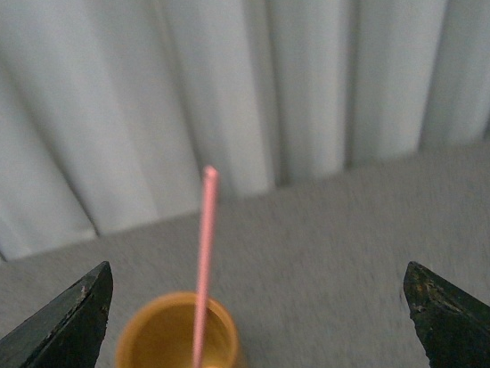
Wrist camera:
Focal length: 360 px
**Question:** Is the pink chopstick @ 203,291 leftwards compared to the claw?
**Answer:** yep

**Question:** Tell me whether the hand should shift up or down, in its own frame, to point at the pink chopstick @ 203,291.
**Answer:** down

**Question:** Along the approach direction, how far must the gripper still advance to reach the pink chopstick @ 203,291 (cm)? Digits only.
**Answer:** 10.7

